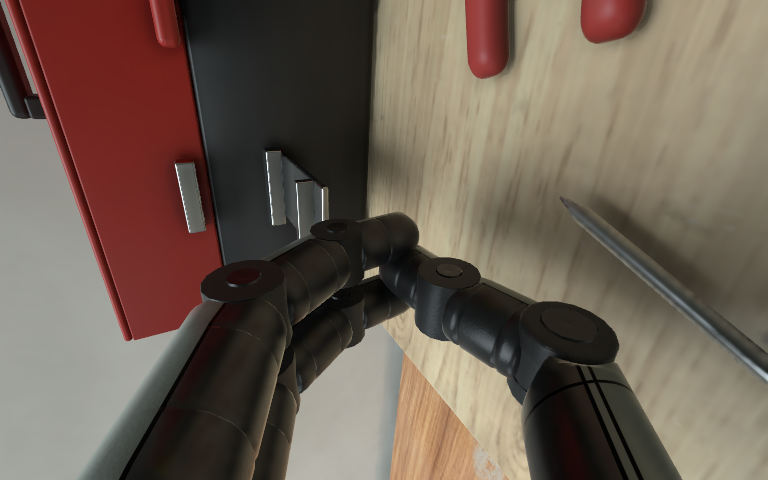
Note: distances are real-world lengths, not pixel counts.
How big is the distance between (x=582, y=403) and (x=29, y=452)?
2.326ft

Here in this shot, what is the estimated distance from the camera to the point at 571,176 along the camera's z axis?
11.0 cm

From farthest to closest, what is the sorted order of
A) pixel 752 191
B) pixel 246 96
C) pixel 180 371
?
1. pixel 246 96
2. pixel 752 191
3. pixel 180 371

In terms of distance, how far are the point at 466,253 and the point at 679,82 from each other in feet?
0.306

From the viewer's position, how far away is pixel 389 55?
0.604ft

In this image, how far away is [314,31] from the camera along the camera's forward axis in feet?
0.572

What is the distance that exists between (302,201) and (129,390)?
0.543m

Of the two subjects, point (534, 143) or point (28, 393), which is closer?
point (534, 143)

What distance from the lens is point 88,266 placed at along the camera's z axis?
0.420 m

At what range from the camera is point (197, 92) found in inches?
6.35

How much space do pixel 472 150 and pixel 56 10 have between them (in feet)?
0.538

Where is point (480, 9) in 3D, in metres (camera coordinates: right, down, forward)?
(0.031, -0.074, 0.113)

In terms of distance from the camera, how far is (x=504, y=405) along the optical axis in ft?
0.510

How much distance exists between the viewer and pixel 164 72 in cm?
15.2

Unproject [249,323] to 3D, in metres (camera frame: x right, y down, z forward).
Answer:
(-0.024, 0.015, 0.064)

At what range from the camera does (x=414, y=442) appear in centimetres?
76.3

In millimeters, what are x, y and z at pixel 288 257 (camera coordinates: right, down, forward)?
(-23, 4, 86)

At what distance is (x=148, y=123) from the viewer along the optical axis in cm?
15.7

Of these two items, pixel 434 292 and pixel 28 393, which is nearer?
pixel 434 292

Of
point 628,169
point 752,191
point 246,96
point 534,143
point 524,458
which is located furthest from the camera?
point 246,96

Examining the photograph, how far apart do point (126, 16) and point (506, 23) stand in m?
0.144

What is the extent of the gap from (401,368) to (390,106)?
0.731 m
